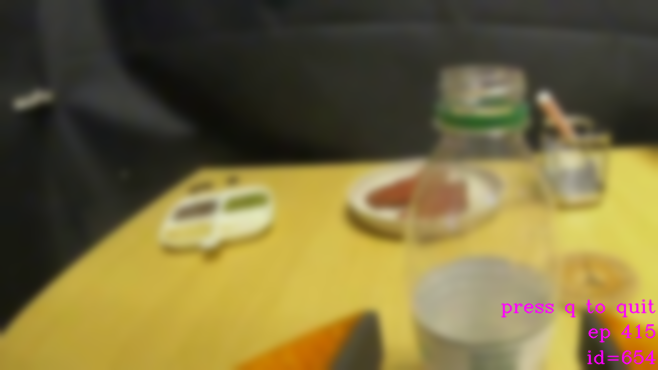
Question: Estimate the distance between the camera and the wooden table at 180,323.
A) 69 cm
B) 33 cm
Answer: B) 33 cm

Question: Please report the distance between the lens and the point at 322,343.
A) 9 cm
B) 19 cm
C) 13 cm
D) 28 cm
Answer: C) 13 cm

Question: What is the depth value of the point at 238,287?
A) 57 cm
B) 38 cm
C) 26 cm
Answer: B) 38 cm

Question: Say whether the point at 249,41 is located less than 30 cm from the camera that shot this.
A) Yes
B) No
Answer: B) No

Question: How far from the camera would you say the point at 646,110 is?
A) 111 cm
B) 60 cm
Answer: B) 60 cm

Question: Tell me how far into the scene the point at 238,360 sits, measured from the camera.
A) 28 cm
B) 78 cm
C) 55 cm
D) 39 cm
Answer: A) 28 cm

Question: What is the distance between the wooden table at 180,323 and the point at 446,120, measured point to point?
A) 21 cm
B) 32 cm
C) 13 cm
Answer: B) 32 cm

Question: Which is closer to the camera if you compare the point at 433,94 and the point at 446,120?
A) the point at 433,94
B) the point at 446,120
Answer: B) the point at 446,120

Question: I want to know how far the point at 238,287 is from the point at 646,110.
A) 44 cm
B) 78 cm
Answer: B) 78 cm

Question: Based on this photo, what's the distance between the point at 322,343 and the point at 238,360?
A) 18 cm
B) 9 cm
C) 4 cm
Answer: A) 18 cm

